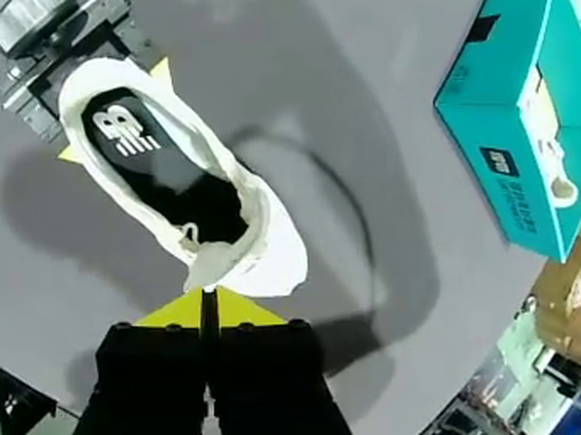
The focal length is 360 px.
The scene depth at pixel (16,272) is 0.293 metres.
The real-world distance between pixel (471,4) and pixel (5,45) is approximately 0.592 metres.
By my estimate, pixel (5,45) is 0.139 metres from the camera.
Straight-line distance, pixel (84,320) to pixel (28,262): 0.089 metres.
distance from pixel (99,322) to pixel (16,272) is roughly 0.106 metres
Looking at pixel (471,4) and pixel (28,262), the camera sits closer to pixel (28,262).
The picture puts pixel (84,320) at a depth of 0.338 metres.
